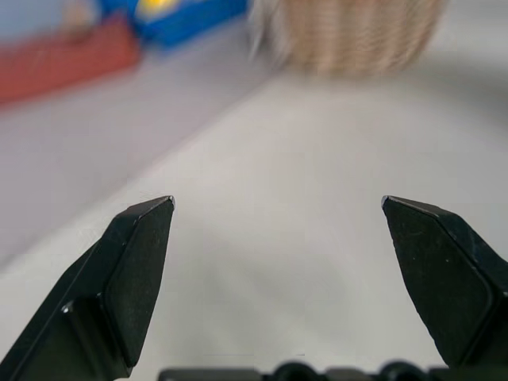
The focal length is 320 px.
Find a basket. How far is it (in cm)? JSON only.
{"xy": [350, 37], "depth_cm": 31.6}
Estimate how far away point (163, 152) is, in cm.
32.3
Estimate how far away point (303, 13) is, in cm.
30.4
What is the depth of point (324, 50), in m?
0.331
